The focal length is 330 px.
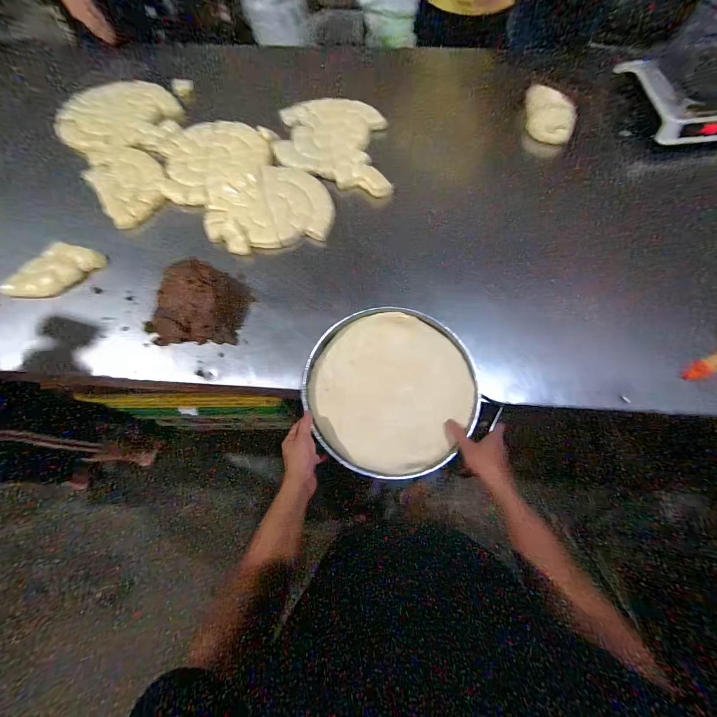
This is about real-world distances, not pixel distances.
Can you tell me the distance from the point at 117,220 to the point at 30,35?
0.84 meters

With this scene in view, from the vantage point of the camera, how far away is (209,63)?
118.4 centimetres

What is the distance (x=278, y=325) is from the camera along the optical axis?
712 millimetres

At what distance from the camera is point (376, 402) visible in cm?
63.4

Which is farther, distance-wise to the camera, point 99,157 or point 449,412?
point 99,157

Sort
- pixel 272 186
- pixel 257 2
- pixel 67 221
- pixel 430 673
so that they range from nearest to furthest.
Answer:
pixel 430 673
pixel 272 186
pixel 67 221
pixel 257 2

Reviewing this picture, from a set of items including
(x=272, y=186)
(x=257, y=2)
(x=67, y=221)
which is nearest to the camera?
(x=272, y=186)

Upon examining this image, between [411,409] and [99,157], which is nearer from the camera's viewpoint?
[411,409]

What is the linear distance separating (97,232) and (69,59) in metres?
0.58

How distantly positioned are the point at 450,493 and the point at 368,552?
0.16 metres

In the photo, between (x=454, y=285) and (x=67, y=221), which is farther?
(x=67, y=221)

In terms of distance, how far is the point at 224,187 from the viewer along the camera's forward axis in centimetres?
85.3

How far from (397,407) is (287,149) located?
30.16 inches

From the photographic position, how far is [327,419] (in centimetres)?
61.1

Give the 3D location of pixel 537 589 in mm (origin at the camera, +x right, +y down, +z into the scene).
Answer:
(226, 291, 412)

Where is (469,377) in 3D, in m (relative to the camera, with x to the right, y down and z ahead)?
(0.210, 0.036, 0.617)

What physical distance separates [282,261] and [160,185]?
0.42m

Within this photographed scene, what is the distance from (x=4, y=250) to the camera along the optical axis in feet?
3.18

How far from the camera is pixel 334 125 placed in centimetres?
95.3

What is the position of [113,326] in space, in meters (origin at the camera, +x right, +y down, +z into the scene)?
(-0.538, -0.070, 0.717)

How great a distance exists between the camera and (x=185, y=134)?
37.11 inches

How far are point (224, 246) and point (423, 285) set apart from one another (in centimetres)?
48.0

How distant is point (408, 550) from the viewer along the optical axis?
0.48 m
